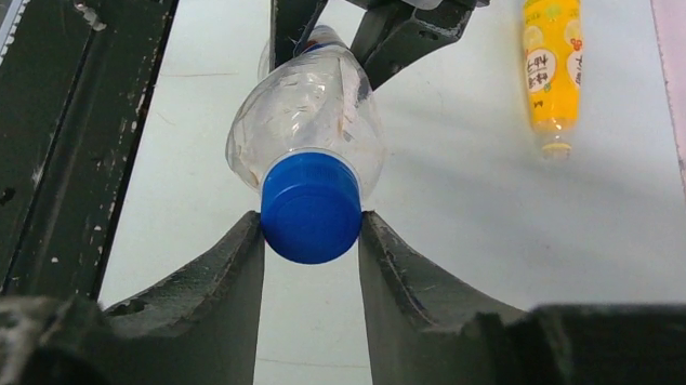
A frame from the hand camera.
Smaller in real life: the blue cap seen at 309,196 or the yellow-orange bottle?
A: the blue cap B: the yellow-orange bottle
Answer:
A: the blue cap
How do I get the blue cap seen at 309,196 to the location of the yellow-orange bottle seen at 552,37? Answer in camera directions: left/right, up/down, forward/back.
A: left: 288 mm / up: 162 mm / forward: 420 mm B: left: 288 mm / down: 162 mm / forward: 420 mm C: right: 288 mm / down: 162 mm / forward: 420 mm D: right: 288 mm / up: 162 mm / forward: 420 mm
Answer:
D: right: 288 mm / up: 162 mm / forward: 420 mm
